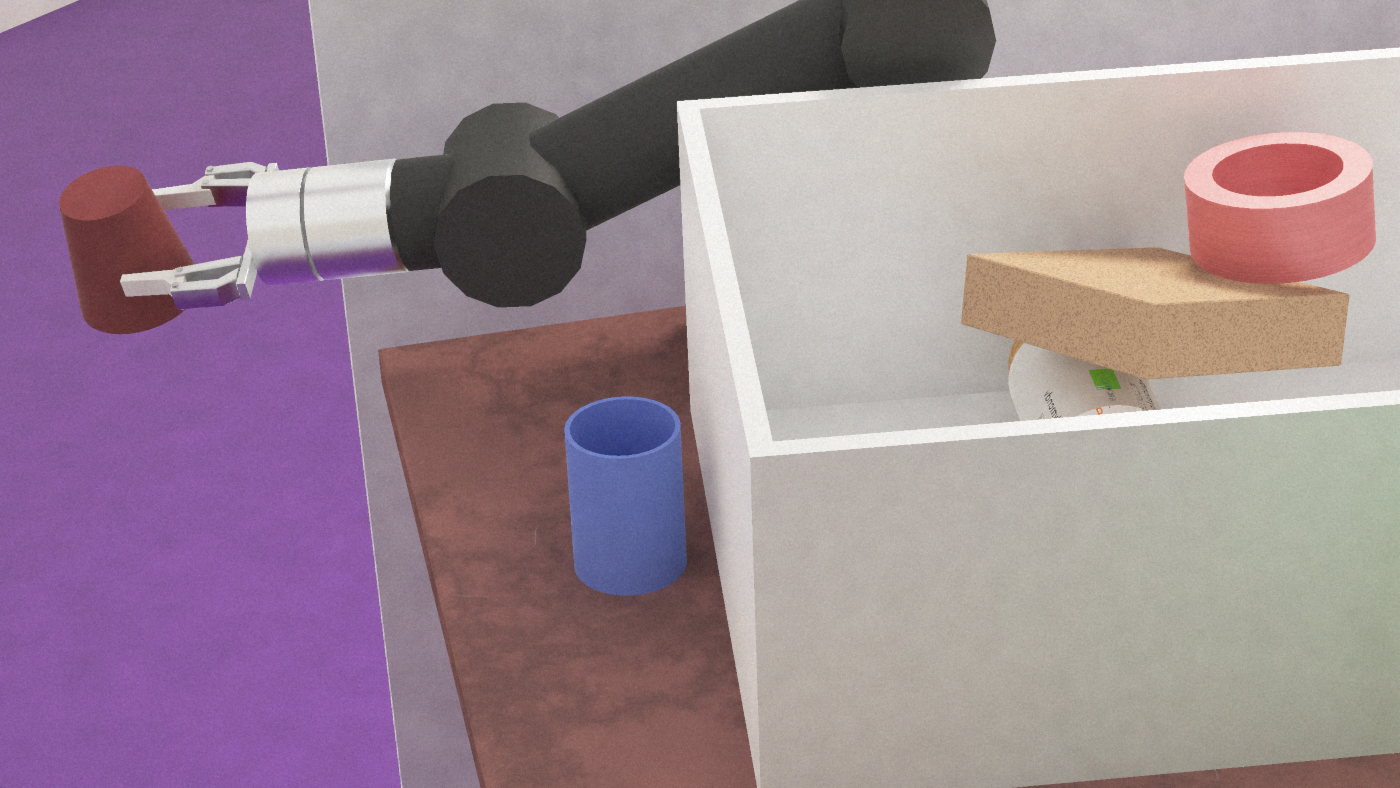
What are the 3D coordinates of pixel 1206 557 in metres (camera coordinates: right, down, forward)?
(0.255, 0.082, 1.404)

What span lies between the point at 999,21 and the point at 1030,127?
0.34m

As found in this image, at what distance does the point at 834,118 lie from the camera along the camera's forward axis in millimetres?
1688

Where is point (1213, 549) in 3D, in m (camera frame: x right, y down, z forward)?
(0.258, 0.078, 1.401)

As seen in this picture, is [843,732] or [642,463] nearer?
[843,732]

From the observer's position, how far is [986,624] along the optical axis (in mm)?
1412

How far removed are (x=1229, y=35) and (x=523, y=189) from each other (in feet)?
2.08

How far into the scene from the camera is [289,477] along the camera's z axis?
343.9 cm

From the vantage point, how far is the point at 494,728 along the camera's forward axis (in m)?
1.53

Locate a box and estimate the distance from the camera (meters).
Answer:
(1152,312), 1.526 meters

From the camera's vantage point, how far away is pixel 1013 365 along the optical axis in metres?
1.73

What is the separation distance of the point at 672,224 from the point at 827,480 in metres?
0.72

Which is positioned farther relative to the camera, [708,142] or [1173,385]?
[1173,385]

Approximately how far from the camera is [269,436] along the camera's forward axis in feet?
11.55

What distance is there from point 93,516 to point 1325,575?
2.23 metres

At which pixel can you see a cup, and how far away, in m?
(118, 246), 1.778 m

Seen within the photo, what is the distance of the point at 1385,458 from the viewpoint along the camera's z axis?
1382 millimetres

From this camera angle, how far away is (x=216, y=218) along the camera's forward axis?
13.226 feet

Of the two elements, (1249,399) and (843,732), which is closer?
(843,732)
